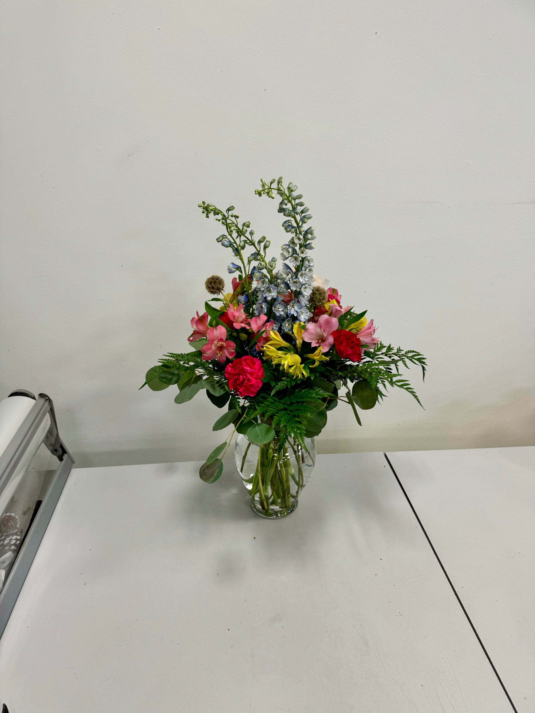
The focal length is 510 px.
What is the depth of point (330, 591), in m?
0.828
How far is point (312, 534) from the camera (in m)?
0.932
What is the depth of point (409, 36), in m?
0.950
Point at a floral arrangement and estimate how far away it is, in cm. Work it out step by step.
Position in the image: (277, 351)
Edge pixels: (272, 180), (286, 508)
Span in pixels = √((286 − 272)² + (508 − 180)²) = 328 px
True span ≈ 49.6 cm
Distance from the camera = focal length × true span ÷ span in pixels = 510 × 49.6 ÷ 328 = 77.1 cm
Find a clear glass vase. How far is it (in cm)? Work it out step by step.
Position in the image: (275, 472)
Edge pixels: (270, 517), (279, 435)
Span in pixels = √((279 − 270)² + (517 − 435)²) = 82 px
True span ≈ 14.7 cm
Distance from the camera = focal length × true span ÷ span in pixels = 510 × 14.7 ÷ 82 = 91.4 cm
